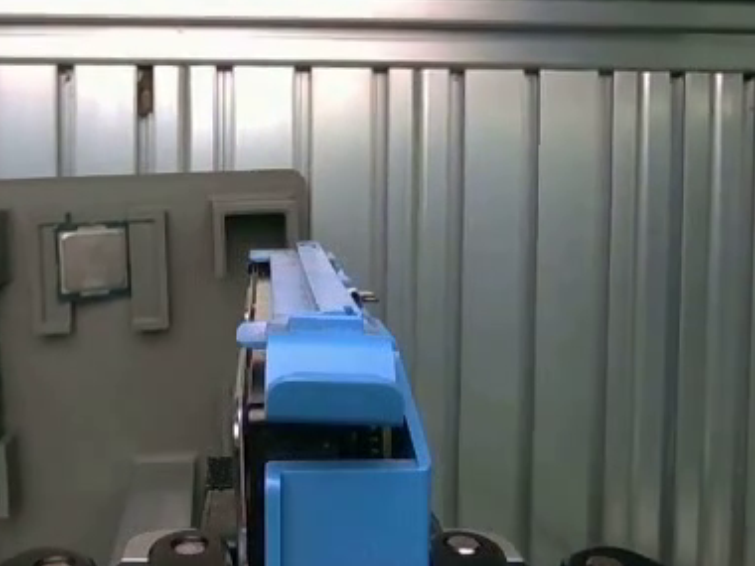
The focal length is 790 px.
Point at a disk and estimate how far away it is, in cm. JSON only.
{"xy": [318, 465], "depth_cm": 10.4}
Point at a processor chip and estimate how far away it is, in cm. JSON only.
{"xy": [94, 261], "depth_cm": 38.1}
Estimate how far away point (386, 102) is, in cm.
40.6
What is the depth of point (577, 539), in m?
0.417
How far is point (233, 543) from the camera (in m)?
0.114
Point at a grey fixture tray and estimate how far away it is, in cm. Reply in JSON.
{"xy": [32, 495], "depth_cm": 39.2}
